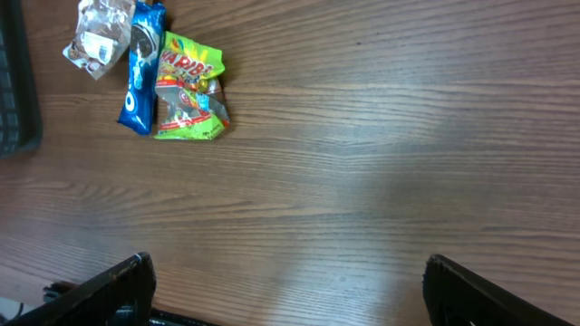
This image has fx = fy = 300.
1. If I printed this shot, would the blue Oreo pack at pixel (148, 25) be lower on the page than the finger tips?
No.
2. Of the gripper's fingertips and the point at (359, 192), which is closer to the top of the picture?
The point at (359, 192).
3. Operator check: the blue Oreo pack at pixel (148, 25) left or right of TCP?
Left.
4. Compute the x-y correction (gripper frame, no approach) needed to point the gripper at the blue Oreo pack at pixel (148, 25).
8.0 in left, 3.0 in up.
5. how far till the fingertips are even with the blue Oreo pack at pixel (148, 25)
About 15.4 in.
